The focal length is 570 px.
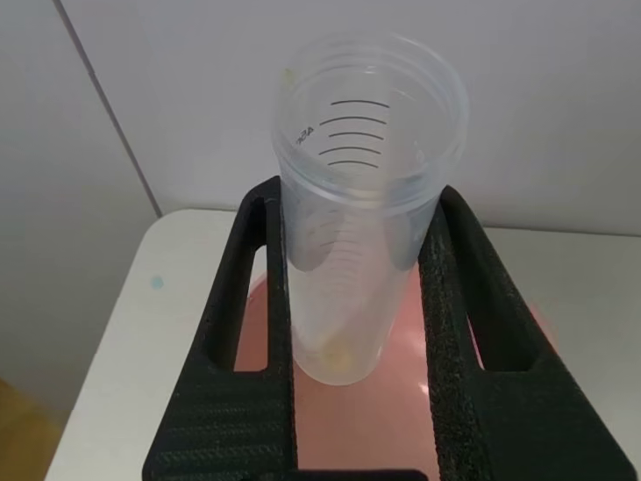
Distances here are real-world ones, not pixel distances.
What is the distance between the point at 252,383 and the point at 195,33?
0.764 ft

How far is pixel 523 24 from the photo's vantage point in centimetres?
24.7

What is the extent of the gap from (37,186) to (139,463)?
21.2 centimetres

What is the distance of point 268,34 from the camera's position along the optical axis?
0.267 metres

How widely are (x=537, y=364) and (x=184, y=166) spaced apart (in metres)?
0.309

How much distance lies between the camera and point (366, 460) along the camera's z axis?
0.923 ft

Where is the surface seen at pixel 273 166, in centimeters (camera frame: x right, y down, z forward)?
(-3.0, -4.6, 34.8)

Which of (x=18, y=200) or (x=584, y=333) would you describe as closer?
(x=584, y=333)

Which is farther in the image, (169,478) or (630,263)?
(630,263)

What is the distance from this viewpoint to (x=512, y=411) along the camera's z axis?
0.241ft

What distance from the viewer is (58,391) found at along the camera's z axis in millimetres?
852

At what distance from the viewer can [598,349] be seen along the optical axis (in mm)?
321

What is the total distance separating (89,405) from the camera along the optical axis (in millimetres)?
327

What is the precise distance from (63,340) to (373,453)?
50.0 cm

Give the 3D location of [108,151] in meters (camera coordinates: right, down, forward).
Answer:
(-0.136, -0.057, 0.355)

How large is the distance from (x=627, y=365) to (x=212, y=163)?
264mm

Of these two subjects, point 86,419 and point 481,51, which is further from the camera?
point 86,419

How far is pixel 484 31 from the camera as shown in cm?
25.3

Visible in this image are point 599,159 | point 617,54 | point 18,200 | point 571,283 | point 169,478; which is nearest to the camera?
point 169,478

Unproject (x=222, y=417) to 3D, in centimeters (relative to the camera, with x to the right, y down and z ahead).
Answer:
(-1.3, 2.3, 7.4)

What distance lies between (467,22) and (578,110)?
7.8 centimetres

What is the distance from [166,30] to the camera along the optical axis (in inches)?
10.64

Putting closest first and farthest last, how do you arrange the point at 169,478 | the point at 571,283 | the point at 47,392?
the point at 169,478 → the point at 571,283 → the point at 47,392
